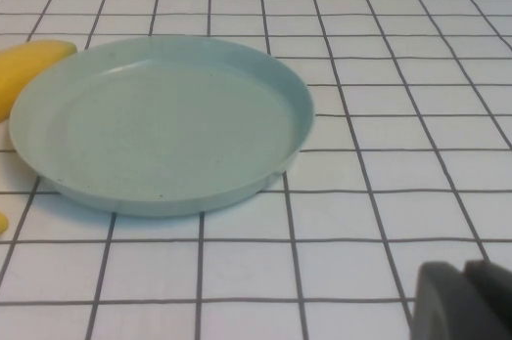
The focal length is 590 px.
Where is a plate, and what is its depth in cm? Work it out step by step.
Position in the image: (158, 126)
Endpoints: (10, 126), (310, 126)
Apparent size = 310 - 10 = 300 px
True size ≈ 18.4 cm
Depth = focal length × true size / apparent size = 590 × 18.4 / 300 = 36.2 cm
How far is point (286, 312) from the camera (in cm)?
27.8
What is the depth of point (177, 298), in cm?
28.3
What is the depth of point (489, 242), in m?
0.32
